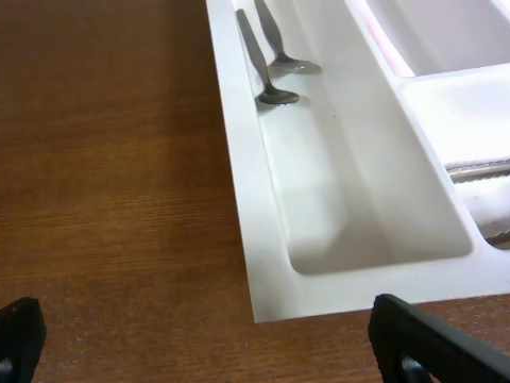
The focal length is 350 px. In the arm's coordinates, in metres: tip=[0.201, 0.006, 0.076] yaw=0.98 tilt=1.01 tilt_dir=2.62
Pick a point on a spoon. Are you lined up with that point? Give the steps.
Spoon: pixel (277, 97)
Spot straight below the gripper: (228, 353)
Gap right in the picture ≈ 0.040 m
Gap up in the picture ≈ 0.168 m
Picture right, in the arm's axes = (cos(yaw), sin(yaw)) = (cos(0.98), sin(0.98)) = (0.557, 0.830)
Picture up, in the arm's axes = (-sin(yaw), cos(yaw)) = (-0.830, 0.557)
Move = gap right · picture right + gap up · picture up = 0.040 · (0.557, 0.830) + 0.168 · (-0.830, 0.557) = (-0.117, 0.127) m
Goal = tip + move = (0.201, 0.006) + (-0.117, 0.127) = (0.084, 0.133) m
Length of the move = √((-0.117)² + 0.127²) = 0.173 m
Lined up (within 0.02 m)? 0.173 ≥ 0.02, so no
